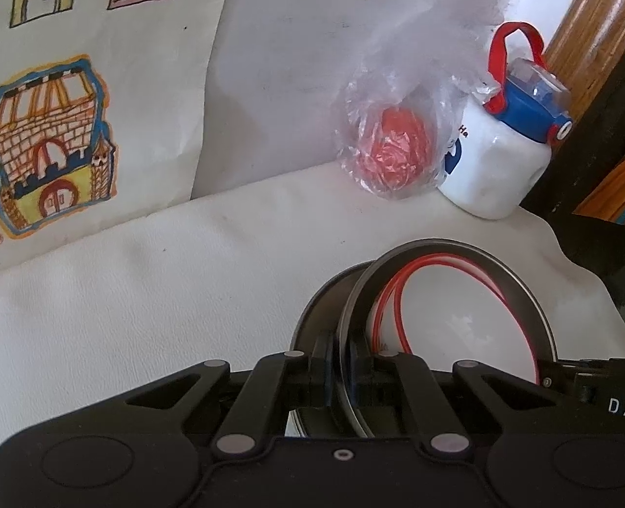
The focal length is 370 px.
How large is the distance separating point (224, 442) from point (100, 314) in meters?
0.163

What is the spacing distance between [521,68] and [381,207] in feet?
0.615

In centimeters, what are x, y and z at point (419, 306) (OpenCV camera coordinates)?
(4.9, 2.4, 16.4)

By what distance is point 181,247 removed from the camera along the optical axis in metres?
0.229

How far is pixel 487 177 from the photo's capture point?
0.304 m

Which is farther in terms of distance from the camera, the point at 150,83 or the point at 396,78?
the point at 396,78

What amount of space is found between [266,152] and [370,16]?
0.436ft

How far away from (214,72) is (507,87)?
0.787 ft

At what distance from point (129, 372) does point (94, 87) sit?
0.494 feet

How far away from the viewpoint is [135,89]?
0.558 feet

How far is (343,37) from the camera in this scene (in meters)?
0.233

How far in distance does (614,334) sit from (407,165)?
0.292 metres

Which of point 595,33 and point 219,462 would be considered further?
point 595,33

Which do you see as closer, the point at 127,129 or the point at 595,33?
the point at 127,129

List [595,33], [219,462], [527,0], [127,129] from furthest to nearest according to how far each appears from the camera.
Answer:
[527,0] → [595,33] → [127,129] → [219,462]

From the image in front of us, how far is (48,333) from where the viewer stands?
0.540 ft

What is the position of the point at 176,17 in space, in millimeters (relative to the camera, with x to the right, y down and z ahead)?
(-74, -123, 153)

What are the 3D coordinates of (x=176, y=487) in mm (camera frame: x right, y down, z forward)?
(-22, 37, 47)

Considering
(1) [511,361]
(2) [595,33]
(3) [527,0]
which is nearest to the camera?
(1) [511,361]

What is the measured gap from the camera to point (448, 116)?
0.297 m

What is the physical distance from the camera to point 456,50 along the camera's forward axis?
0.273m

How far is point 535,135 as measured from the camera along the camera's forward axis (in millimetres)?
268

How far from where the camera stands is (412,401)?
7.5cm
